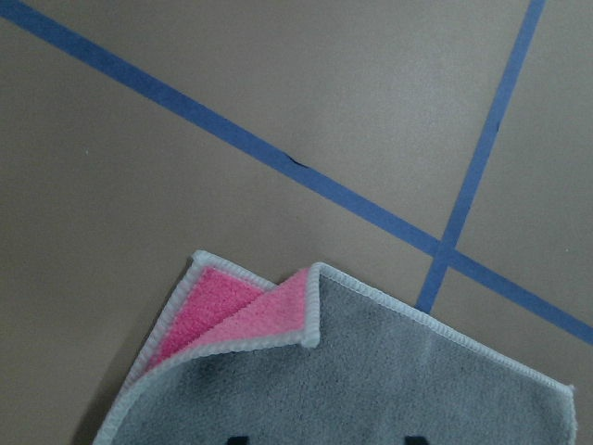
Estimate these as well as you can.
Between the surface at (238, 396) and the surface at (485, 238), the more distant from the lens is the surface at (485, 238).
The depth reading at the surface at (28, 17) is 188 millimetres.
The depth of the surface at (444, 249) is 237 millimetres.
